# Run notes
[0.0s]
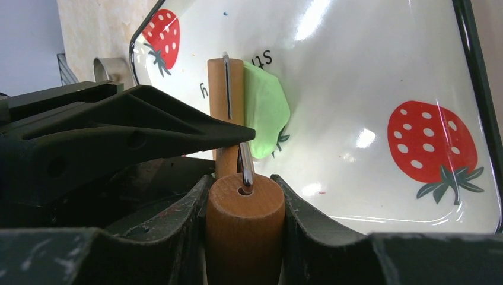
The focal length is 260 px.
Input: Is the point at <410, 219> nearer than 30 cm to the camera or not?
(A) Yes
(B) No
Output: A
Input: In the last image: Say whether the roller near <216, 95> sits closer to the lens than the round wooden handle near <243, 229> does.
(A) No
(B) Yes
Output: A
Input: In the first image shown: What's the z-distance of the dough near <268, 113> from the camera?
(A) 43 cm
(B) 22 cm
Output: B
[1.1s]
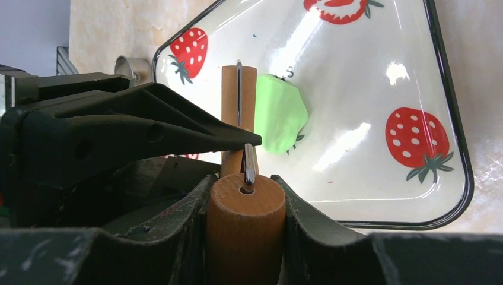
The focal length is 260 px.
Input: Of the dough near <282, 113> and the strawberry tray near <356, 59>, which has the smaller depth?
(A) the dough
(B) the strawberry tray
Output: B
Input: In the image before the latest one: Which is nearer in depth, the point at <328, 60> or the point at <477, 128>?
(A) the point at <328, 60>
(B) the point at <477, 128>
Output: B
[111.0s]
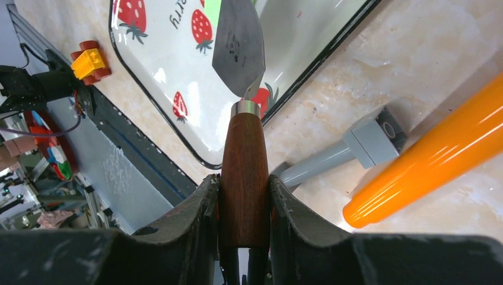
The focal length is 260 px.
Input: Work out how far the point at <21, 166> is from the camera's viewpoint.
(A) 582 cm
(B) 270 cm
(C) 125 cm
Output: B
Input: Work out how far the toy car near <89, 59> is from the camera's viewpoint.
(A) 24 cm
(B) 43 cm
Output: B
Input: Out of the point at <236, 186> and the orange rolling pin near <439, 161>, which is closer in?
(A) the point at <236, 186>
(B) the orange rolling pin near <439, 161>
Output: A
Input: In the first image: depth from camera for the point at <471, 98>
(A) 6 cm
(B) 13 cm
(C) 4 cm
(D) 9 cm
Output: B
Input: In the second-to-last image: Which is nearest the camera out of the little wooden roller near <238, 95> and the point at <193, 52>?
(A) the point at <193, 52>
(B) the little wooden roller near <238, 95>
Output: B
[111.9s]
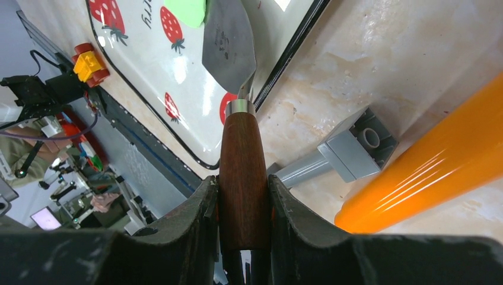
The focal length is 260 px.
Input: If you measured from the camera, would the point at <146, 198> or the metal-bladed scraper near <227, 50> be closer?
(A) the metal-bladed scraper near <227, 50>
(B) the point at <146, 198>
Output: A
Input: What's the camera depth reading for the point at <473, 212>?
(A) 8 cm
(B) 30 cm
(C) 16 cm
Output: C
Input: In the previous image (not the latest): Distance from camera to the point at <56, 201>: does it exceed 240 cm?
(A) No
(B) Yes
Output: B
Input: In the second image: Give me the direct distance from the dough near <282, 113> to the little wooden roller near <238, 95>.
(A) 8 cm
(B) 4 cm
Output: A
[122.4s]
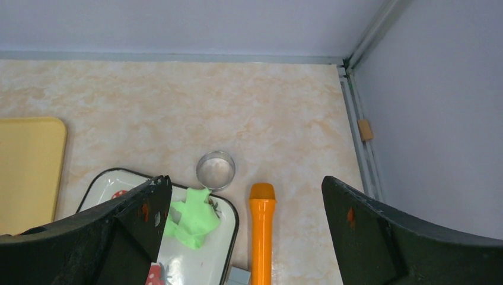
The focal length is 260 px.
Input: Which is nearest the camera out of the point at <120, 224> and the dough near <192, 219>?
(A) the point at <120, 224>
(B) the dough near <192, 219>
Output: A
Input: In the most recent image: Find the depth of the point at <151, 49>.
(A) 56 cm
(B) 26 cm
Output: A
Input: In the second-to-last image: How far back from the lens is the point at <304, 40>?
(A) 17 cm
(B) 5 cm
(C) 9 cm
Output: A
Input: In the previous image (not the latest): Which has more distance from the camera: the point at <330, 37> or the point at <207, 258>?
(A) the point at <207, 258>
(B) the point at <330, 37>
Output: B
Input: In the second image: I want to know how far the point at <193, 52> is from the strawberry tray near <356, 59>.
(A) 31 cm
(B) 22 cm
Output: B
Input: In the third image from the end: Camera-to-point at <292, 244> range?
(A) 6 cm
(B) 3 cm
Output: A
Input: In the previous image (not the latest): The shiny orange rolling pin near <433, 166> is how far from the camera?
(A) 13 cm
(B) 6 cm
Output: A
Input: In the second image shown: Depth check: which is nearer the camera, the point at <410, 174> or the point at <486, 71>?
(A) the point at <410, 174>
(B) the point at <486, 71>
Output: B
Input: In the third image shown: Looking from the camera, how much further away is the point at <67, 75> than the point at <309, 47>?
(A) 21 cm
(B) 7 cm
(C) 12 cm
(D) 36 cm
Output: D
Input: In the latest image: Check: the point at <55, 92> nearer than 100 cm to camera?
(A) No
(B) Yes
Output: B
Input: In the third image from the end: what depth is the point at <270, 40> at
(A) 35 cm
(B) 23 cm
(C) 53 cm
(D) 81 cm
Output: B
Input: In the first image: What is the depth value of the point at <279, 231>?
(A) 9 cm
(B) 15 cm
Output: A
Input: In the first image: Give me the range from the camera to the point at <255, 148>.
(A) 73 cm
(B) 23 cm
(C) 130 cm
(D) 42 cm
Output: B
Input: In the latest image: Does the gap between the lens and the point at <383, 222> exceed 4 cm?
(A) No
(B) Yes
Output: B
